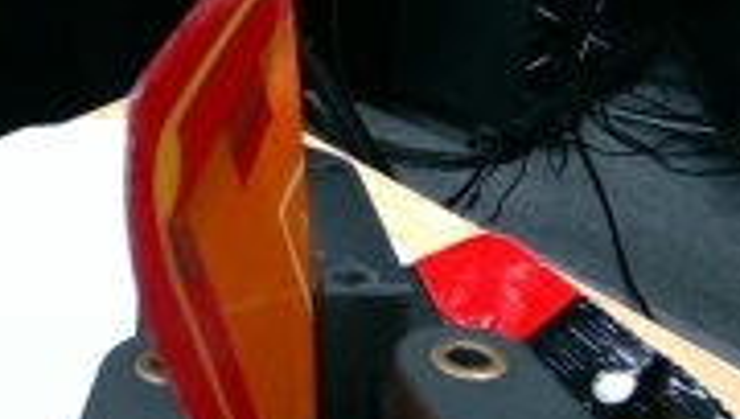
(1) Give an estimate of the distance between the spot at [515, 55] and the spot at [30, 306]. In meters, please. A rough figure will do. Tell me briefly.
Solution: About 1.4 m, straight-line.
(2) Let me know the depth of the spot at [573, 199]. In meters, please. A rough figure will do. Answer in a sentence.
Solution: I'd estimate 1.8 m.
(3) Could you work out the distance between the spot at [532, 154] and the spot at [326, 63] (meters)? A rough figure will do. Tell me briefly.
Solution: Best guess: 0.5 m.
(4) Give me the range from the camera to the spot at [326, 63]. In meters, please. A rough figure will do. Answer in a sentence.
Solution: The camera is 1.8 m from the spot at [326, 63].
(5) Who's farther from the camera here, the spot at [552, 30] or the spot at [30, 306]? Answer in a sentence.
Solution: The spot at [552, 30] is further.
